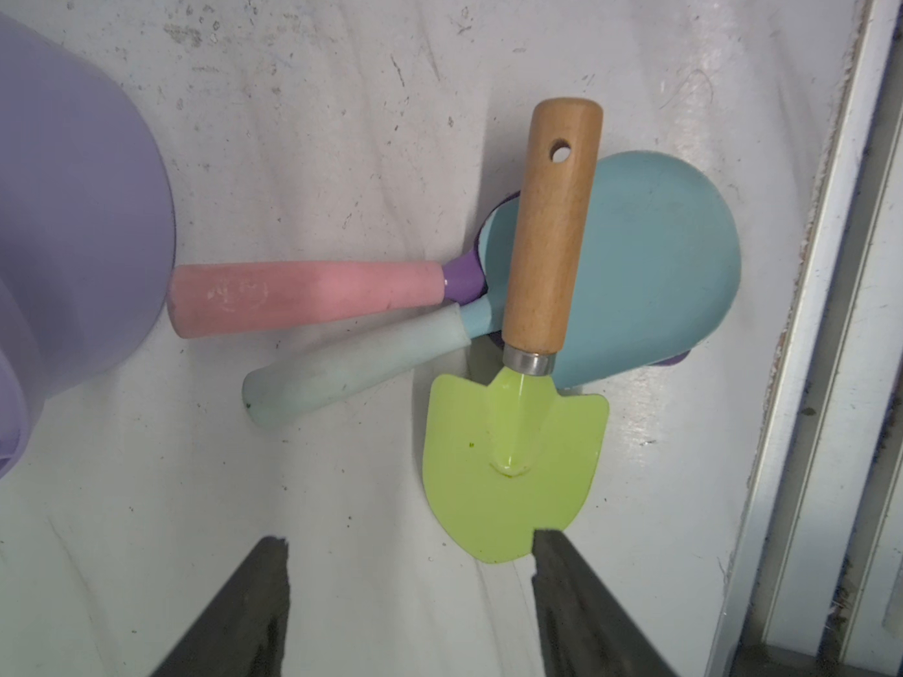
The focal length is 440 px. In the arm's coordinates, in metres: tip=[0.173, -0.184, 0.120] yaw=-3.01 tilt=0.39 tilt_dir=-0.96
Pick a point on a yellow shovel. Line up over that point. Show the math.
Yellow shovel: pixel (513, 441)
Where the gripper would land: (433, 410)
Offset right in the image ~ 0.032 m
Offset up in the image ~ -0.009 m
Image right, in the arm's axes = (cos(yaw), sin(yaw)) = (cos(-3.01), sin(-3.01)) = (-0.991, -0.131)
Image up, in the arm's axes = (-sin(yaw), cos(yaw)) = (0.131, -0.991)
Move = offset right * image right + offset up * image up = 0.032 * (-0.991, -0.131) + (-0.009) * (0.131, -0.991) = (-0.033, 0.005) m
Target = tip + move = (0.173, -0.184) + (-0.033, 0.005) = (0.140, -0.179) m
Distance to move = sqrt((-0.033)**2 + 0.005**2) = 0.033 m
Lined up before the move (within 0.02 m)? 0.033 >= 0.02, so no
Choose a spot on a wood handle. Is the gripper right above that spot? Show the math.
Wood handle: pixel (565, 126)
Where the gripper would land: (433, 410)
Offset right in the image ~ 0.043 m
Offset up in the image ~ 0.097 m
Image right, in the arm's axes = (cos(yaw), sin(yaw)) = (cos(-3.01), sin(-3.01)) = (-0.991, -0.131)
Image up, in the arm's axes = (-sin(yaw), cos(yaw)) = (0.131, -0.991)
Move = offset right * image right + offset up * image up = 0.043 * (-0.991, -0.131) + 0.097 * (0.131, -0.991) = (-0.030, -0.102) m
Target = tip + move = (0.173, -0.184) + (-0.030, -0.102) = (0.143, -0.286) m
Distance to move = sqrt((-0.030)**2 + (-0.102)**2) = 0.106 m
Lined up (within 0.02 m)? 0.106 >= 0.02, so no
